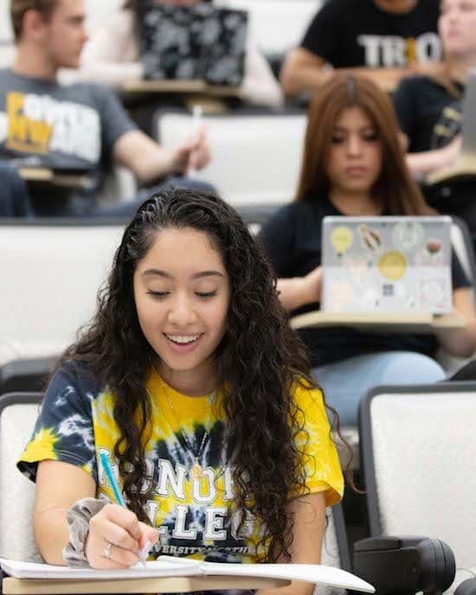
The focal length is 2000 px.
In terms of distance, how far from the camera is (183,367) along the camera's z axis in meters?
3.31

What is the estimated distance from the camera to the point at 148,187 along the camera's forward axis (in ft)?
23.0

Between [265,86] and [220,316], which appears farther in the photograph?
[265,86]

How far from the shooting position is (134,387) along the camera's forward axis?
11.1 feet

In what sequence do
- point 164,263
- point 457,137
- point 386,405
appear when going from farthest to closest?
point 457,137
point 386,405
point 164,263

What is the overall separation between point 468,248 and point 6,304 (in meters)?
1.33

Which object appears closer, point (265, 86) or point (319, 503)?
point (319, 503)

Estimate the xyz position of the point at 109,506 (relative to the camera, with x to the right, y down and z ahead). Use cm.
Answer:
(-18, 29, 278)

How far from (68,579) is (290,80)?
5796 millimetres

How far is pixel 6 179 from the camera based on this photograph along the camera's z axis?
6017mm

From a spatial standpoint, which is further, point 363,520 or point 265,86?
point 265,86

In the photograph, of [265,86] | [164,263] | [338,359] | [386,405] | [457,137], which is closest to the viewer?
[164,263]

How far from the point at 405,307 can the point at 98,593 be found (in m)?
2.12

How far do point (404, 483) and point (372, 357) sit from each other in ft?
3.30

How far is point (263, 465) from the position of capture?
3338mm

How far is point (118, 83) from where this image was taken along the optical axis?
811 cm

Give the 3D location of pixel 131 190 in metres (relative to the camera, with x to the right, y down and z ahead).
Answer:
(-0.40, -0.40, 7.44)

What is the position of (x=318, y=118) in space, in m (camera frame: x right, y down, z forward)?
(0.21, -0.48, 5.33)

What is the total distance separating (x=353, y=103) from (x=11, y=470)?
188 centimetres

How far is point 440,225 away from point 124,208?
1.65 metres

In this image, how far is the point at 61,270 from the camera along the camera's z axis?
5.49 metres

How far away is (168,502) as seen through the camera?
3.32m

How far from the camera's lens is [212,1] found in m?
9.31
